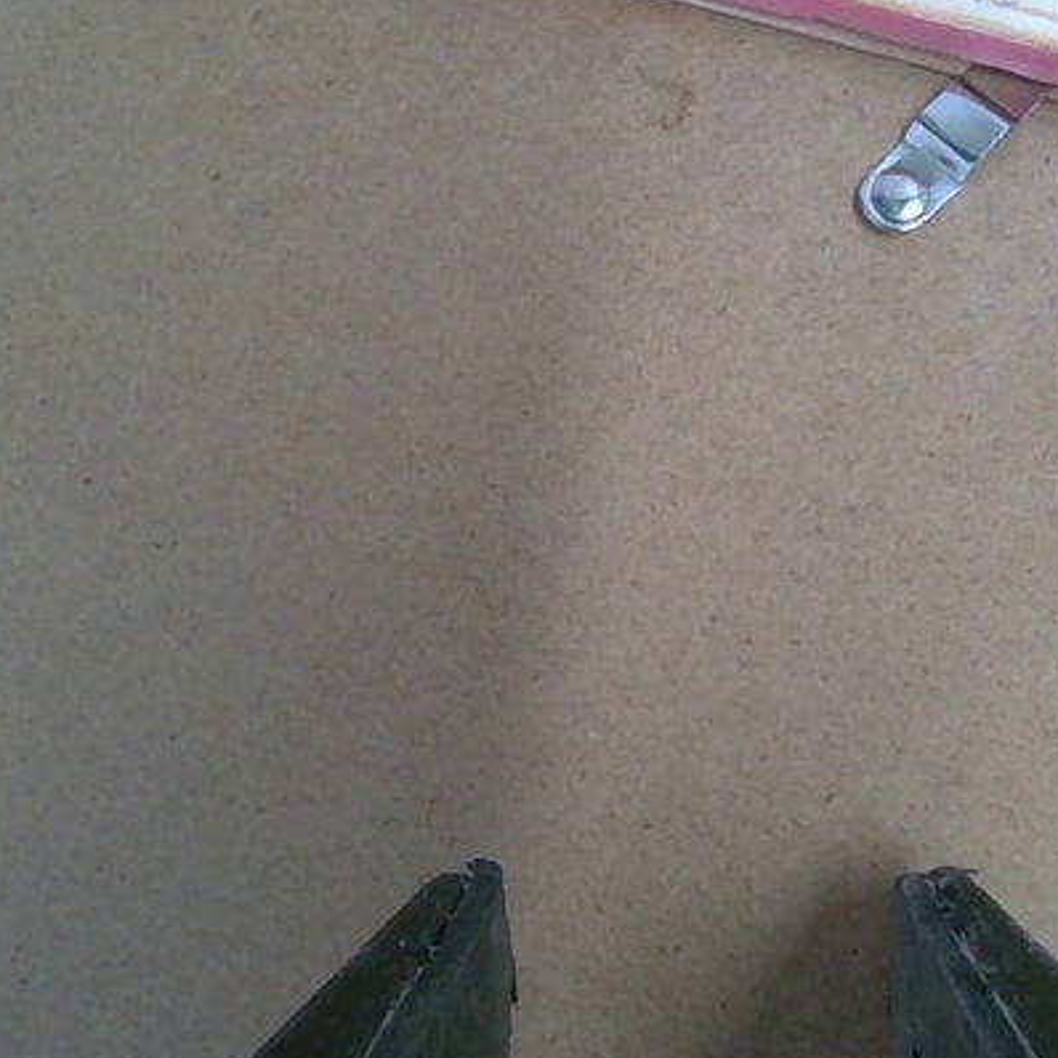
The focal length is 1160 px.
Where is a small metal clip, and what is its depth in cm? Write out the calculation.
Location: (987, 99)
Edges: (871, 224), (1011, 74)
Span in the image = √((1011 − 871)² + (224 − 74)²) = 205 px
Real span ≈ 2.0 cm
Distance from the camera = focal length × real span / span in the image = 1160 × 2.0 / 205 = 11.3 cm
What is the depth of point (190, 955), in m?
0.117
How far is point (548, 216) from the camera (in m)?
0.125
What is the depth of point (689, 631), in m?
0.113
